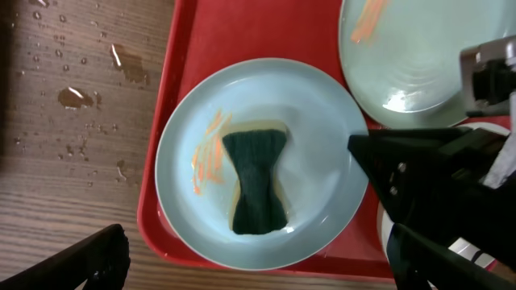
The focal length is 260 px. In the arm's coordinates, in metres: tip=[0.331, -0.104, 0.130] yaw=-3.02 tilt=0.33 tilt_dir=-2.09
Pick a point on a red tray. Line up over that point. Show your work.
Red tray: at (226, 31)
Where the gripper would land: (225, 155)
Error right in the image ~ 0.002 m
Error up in the image ~ 0.101 m
Image right, in the arm's axes = (cos(yaw), sin(yaw)) = (cos(-3.02), sin(-3.02)) = (-0.993, -0.121)
Image up, in the arm's axes = (-sin(yaw), cos(yaw)) = (0.121, -0.993)
Move = error right * image right + error up * image up = 0.002 * (-0.993, -0.121) + 0.101 * (0.121, -0.993) = (0.010, -0.101) m
Goal = tip + move = (0.331, -0.104) + (0.010, -0.101) = (0.341, -0.205) m
Length of the move = sqrt(0.010**2 + (-0.101)**2) = 0.101 m
Lined up to begin with (within 0.02 m)? 0.101 >= 0.02, so no
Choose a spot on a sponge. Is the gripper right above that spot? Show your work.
Sponge: at (253, 140)
Where the gripper would land: (225, 155)
Error right in the image ~ 0.019 m
Error up in the image ~ 0.018 m
Image right, in the arm's axes = (cos(yaw), sin(yaw)) = (cos(-3.02), sin(-3.02)) = (-0.993, -0.121)
Image up, in the arm's axes = (-sin(yaw), cos(yaw)) = (0.121, -0.993)
Move = error right * image right + error up * image up = 0.019 * (-0.993, -0.121) + 0.018 * (0.121, -0.993) = (-0.017, -0.020) m
Goal = tip + move = (0.331, -0.104) + (-0.017, -0.020) = (0.314, -0.124) m
Length of the move = sqrt((-0.017)**2 + (-0.020)**2) = 0.026 m
Lined up (within 0.02 m)? 0.026 >= 0.02, so no
